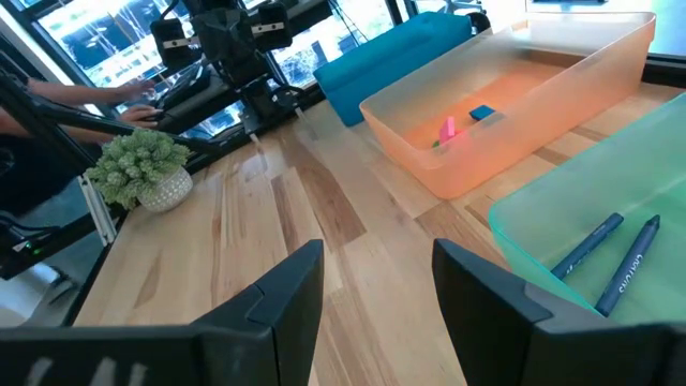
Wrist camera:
the point at (316,206) camera range: 17.0 inches
the point at (316,206) distance from the point at (647,72): 14.9 inches
the point at (233,302) vs the point at (227,41) closest: The point at (233,302)
